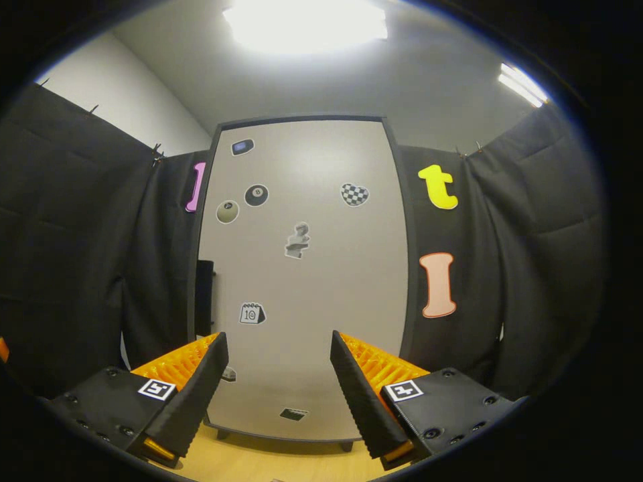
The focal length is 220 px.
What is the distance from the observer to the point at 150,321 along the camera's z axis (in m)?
0.763

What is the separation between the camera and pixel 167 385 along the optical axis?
0.051 meters

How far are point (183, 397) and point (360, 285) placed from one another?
291 mm

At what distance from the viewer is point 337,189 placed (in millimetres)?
352

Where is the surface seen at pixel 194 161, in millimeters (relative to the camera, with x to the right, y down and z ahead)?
(-695, -531, 972)

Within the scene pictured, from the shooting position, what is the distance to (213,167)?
0.382 metres

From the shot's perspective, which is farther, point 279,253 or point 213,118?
point 213,118

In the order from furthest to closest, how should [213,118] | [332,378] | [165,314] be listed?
[213,118], [165,314], [332,378]

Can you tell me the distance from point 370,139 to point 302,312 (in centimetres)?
38.0

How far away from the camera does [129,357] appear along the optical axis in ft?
2.094

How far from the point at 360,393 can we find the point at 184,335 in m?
1.057

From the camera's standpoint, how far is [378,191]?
34.8 cm

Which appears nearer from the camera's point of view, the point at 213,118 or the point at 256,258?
the point at 256,258

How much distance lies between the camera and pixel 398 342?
0.295 metres

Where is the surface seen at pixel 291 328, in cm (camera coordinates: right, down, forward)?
(-4.2, 15.6, 30.7)

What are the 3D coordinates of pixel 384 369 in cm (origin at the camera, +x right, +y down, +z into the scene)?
(3.8, 7.7, 9.2)

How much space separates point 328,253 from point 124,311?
48.11 inches

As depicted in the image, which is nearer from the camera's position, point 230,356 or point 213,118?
point 230,356

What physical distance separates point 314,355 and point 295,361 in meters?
0.034

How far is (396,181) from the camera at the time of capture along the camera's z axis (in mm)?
351

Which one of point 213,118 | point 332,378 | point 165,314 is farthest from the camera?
point 213,118

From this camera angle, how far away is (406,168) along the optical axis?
0.934 m

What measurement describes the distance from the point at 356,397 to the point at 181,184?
1.219m
